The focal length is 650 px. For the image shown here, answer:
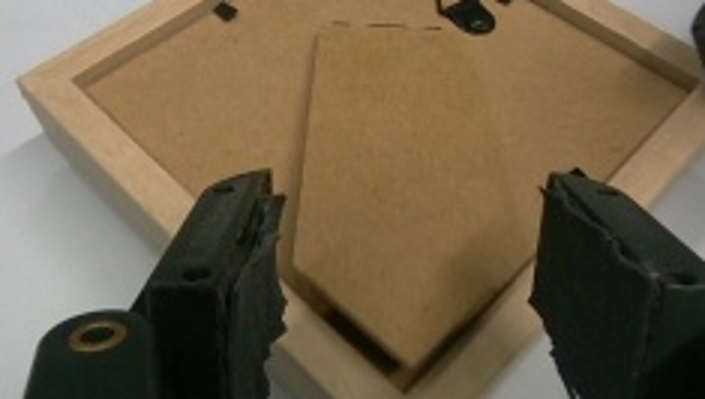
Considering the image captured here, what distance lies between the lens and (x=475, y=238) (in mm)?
123

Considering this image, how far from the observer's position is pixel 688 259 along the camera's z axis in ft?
0.232

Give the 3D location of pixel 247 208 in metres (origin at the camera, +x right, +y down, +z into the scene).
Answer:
(-0.014, 0.001, 0.089)

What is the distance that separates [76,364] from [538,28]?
13.9cm

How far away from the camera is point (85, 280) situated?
0.506 ft

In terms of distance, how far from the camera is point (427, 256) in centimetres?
11.9

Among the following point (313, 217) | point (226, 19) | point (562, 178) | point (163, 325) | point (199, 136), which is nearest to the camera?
point (163, 325)

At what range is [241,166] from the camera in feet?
0.457

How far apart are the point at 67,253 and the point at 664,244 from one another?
135 mm

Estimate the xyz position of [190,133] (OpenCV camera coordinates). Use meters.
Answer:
(-0.036, -0.015, 0.144)

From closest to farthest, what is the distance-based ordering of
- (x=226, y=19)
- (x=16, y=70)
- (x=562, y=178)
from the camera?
1. (x=562, y=178)
2. (x=226, y=19)
3. (x=16, y=70)

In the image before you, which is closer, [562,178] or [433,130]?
[562,178]

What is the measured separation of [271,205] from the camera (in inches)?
3.78

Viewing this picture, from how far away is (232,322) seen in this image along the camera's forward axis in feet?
0.238

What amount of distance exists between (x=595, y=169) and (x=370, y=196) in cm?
5.1

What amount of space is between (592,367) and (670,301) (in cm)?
1.7

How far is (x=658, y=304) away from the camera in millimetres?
67

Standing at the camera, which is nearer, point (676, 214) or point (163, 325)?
point (163, 325)

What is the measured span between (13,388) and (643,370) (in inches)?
5.02

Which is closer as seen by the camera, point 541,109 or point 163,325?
point 163,325

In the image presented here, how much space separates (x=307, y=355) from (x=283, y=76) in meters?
0.071

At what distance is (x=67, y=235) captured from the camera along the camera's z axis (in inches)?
6.34

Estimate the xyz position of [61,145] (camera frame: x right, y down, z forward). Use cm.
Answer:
(-7.0, -1.3, 15.6)
